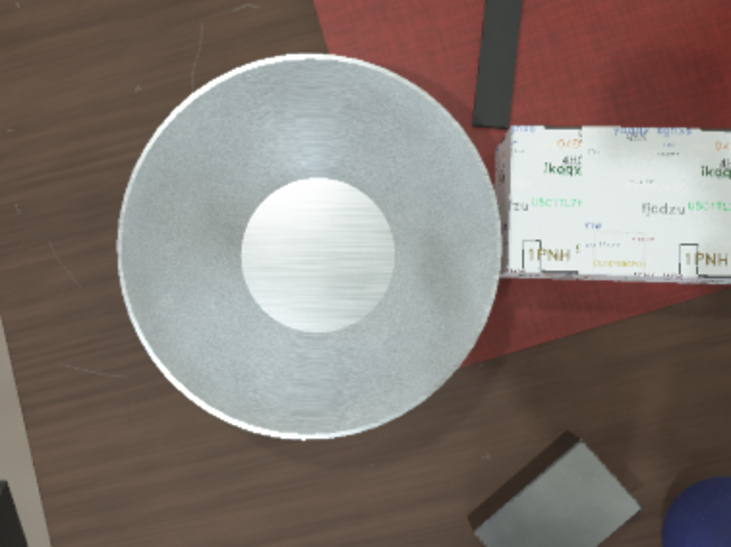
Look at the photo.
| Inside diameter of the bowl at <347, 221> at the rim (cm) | 15 cm |
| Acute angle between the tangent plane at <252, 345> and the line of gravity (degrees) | 41° |
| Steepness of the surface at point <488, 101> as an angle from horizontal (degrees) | 0° |
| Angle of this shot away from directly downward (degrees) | 3° |
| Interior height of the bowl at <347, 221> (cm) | 5 cm |
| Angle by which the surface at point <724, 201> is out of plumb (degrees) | 90° |
